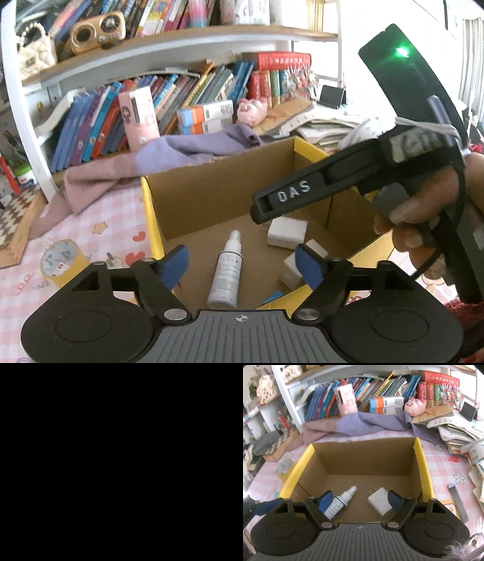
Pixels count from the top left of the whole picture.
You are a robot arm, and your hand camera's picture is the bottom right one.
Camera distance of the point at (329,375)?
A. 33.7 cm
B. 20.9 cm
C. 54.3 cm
C
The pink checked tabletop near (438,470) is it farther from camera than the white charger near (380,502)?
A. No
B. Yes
B
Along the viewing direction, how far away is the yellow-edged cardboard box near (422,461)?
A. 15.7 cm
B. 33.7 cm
A
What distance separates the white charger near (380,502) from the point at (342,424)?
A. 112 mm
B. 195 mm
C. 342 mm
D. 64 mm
C
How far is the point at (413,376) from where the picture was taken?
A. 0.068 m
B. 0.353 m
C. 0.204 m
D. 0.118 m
B
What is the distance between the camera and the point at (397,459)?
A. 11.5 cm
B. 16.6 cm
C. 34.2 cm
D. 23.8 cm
D
